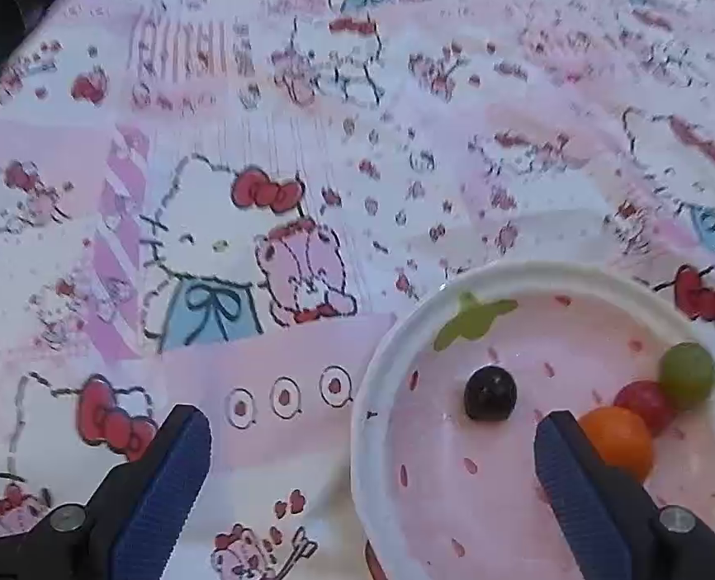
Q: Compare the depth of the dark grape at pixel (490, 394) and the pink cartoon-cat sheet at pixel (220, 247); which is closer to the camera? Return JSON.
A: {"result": "dark grape"}
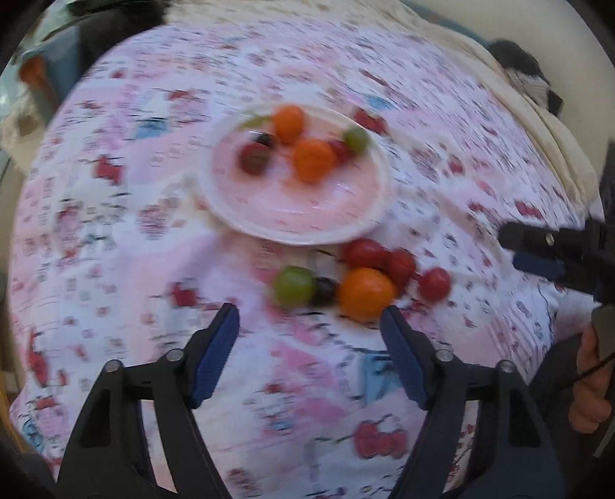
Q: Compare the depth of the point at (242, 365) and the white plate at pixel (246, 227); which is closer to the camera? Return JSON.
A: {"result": "point at (242, 365)"}
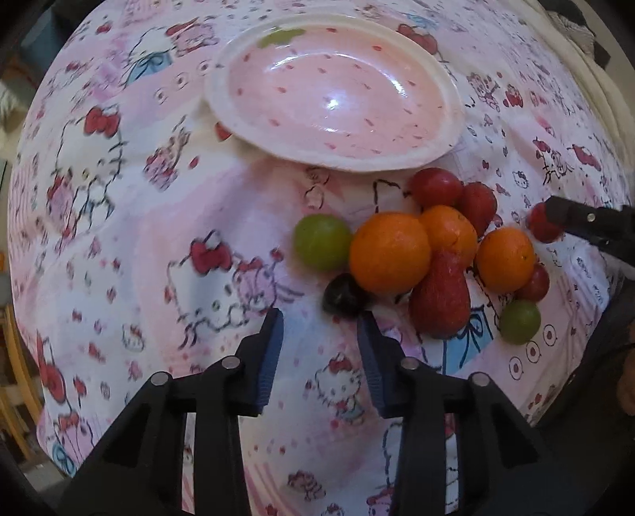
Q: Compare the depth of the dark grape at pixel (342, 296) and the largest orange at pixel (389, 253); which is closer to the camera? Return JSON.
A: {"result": "largest orange"}
